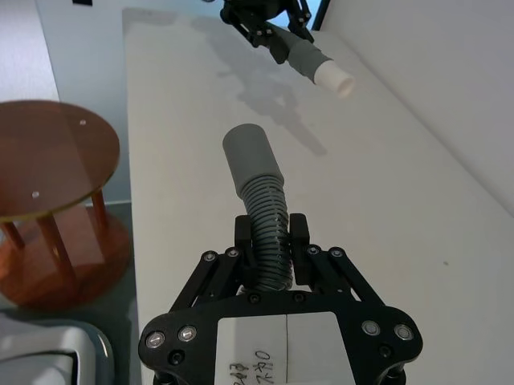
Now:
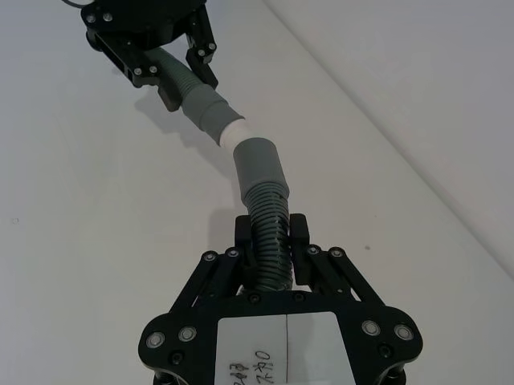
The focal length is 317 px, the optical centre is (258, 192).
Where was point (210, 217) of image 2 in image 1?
hidden
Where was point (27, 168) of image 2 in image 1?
[161, 182]
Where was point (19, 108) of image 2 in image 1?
[155, 141]
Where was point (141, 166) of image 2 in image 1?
hidden
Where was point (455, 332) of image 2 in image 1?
out of view
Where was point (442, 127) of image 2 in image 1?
out of view
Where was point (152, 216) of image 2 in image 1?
hidden
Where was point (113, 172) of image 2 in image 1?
[222, 187]
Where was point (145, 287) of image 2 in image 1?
hidden
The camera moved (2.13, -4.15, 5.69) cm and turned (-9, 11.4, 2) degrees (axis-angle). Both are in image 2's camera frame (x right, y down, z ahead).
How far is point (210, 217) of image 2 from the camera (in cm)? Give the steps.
Same point in image 1: hidden, so can't triangulate
Estimated depth: about 29.6 cm
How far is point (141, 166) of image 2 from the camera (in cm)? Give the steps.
Same point in image 1: hidden, so can't triangulate
Estimated depth: about 31.2 cm
